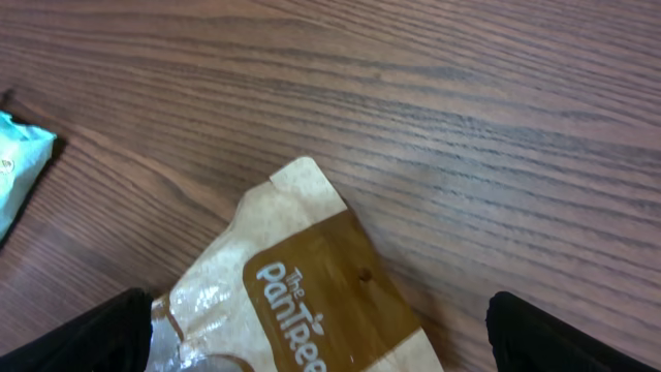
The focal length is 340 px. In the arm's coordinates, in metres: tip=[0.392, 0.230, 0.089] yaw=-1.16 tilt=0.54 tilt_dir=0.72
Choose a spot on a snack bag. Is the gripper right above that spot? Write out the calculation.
Snack bag: at (285, 304)
Where the gripper would land: (353, 268)
Error right in the image ≈ -0.028 m
Error up in the image ≈ -0.015 m
Image right, in the arm's axes = (cos(yaw), sin(yaw)) = (cos(-1.16), sin(-1.16)) = (0.399, -0.917)
Image up, in the arm's axes = (-sin(yaw), cos(yaw)) = (0.917, 0.399)
Move = error right * image right + error up * image up = -0.028 * (0.399, -0.917) + (-0.015) * (0.917, 0.399) = (-0.025, 0.020) m
Target = tip + move = (0.392, 0.230) + (-0.025, 0.020) = (0.367, 0.250) m
Distance to move = sqrt((-0.025)^2 + 0.020^2) = 0.032 m
Lined up (within 0.02 m)? 0.032 >= 0.02, so no
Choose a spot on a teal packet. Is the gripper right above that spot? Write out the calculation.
Teal packet: at (26, 141)
Where the gripper would land: (353, 268)
Error right in the image ≈ -0.213 m
Error up in the image ≈ 0.071 m
Image right, in the arm's axes = (cos(yaw), sin(yaw)) = (cos(-1.16), sin(-1.16)) = (0.399, -0.917)
Image up, in the arm's axes = (-sin(yaw), cos(yaw)) = (0.917, 0.399)
Move = error right * image right + error up * image up = -0.213 * (0.399, -0.917) + 0.071 * (0.917, 0.399) = (-0.020, 0.224) m
Target = tip + move = (0.392, 0.230) + (-0.020, 0.224) = (0.372, 0.454) m
Distance to move = sqrt((-0.020)^2 + 0.224^2) = 0.225 m
Lined up (within 0.02 m)? 0.225 >= 0.02, so no
